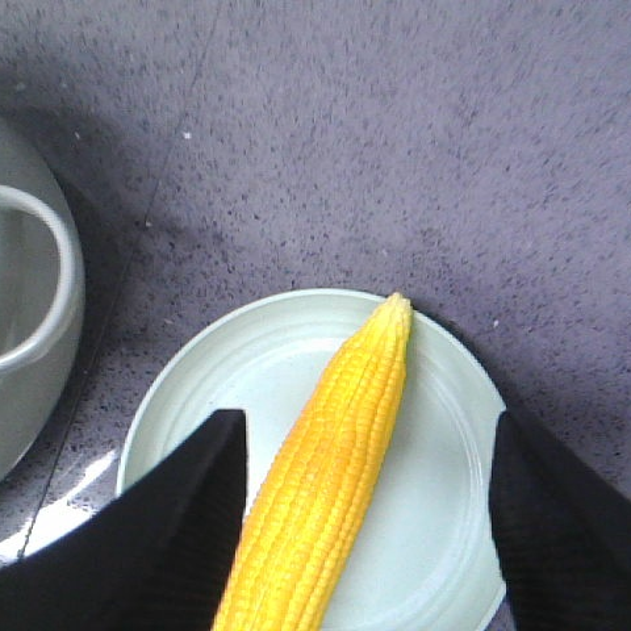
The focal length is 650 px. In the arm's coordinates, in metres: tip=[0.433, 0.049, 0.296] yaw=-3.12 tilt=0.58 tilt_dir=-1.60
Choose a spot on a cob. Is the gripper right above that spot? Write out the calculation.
Cob: pixel (303, 522)
Going straight down, the gripper lands at: (350, 441)
Gap right in the picture: about -0.020 m
Gap up in the picture: about -0.035 m
Picture right, in the arm's axes = (cos(yaw), sin(yaw)) = (cos(-3.12), sin(-3.12)) = (-1.000, -0.022)
Picture up, in the arm's axes = (-sin(yaw), cos(yaw)) = (0.022, -1.000)
Move = gap right * picture right + gap up * picture up = -0.020 * (-1.000, -0.022) + (-0.035) * (0.022, -1.000) = (0.019, 0.035) m
New position = tip + move = (0.433, 0.049) + (0.019, 0.035) = (0.452, 0.084) m
Distance to move = sqrt(0.019^2 + 0.035^2) = 0.040 m
Lined up (within 0.02 m)? 0.040 >= 0.02, so no
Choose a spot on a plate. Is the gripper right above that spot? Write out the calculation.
Plate: pixel (422, 571)
Going straight down, the gripper lands at: (350, 441)
Gap right in the picture: about 0.039 m
Gap up in the picture: about -0.063 m
Picture right, in the arm's axes = (cos(yaw), sin(yaw)) = (cos(-3.12), sin(-3.12)) = (-1.000, -0.022)
Picture up, in the arm's axes = (-sin(yaw), cos(yaw)) = (0.022, -1.000)
Move = gap right * picture right + gap up * picture up = 0.039 * (-1.000, -0.022) + (-0.063) * (0.022, -1.000) = (-0.040, 0.062) m
New position = tip + move = (0.433, 0.049) + (-0.040, 0.062) = (0.393, 0.111) m
Distance to move = sqrt((-0.040)^2 + 0.062^2) = 0.074 m
Lined up (within 0.02 m)? 0.074 >= 0.02, so no
